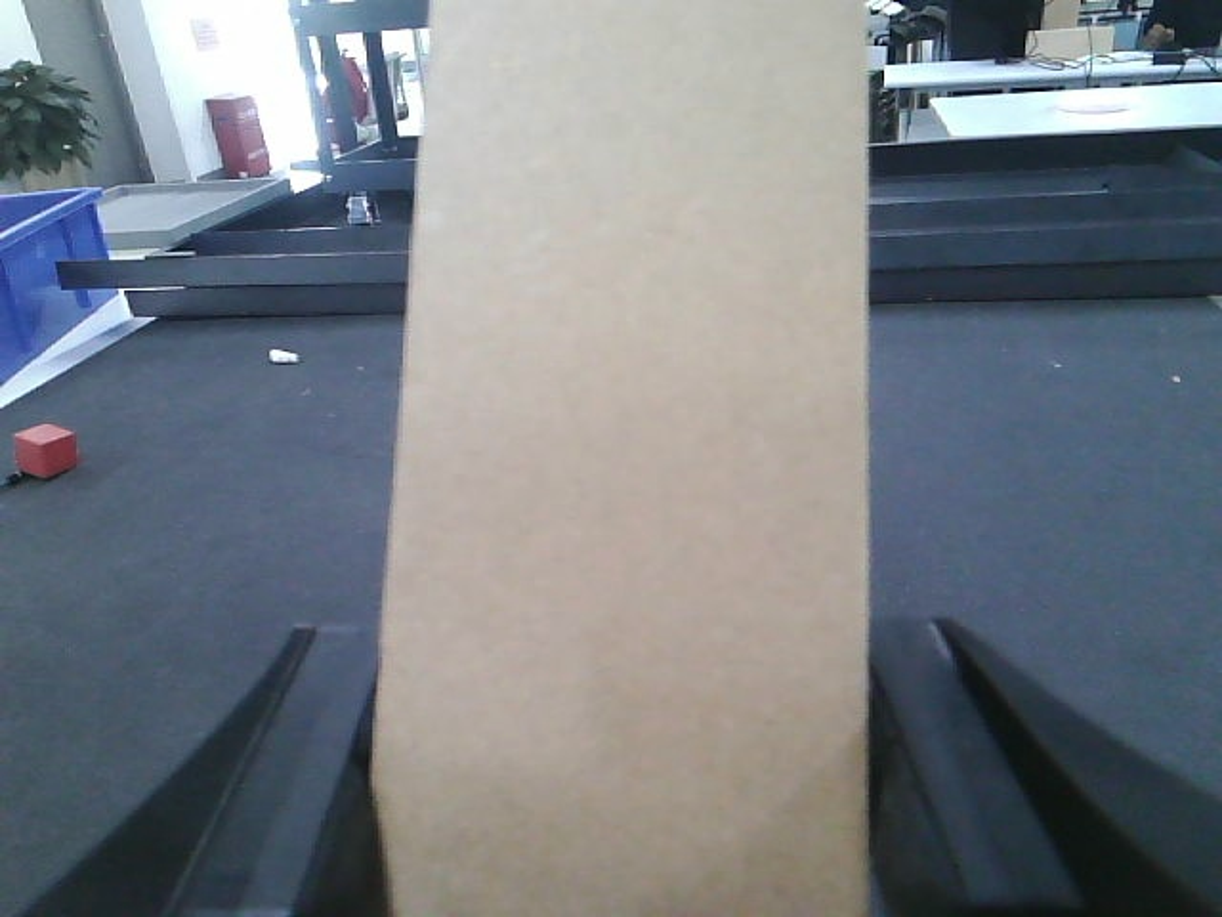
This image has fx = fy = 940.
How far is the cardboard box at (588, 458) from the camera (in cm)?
9.2
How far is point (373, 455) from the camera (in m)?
0.832
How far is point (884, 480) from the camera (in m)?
0.730
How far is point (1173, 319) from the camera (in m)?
0.944
